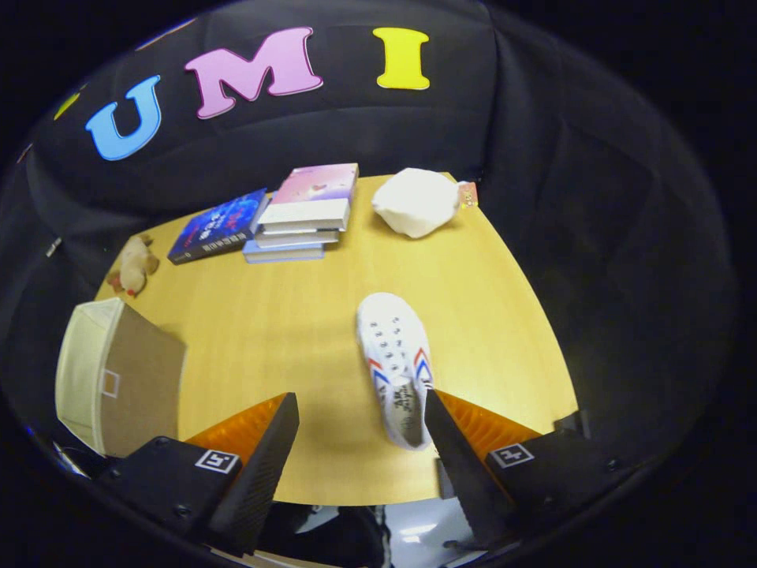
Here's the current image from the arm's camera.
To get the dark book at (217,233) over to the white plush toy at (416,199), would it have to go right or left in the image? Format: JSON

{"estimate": "right"}

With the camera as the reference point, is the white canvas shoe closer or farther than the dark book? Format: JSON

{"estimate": "closer"}

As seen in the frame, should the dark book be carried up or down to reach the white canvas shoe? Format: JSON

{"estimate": "down"}

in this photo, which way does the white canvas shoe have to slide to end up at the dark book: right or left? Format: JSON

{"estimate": "left"}

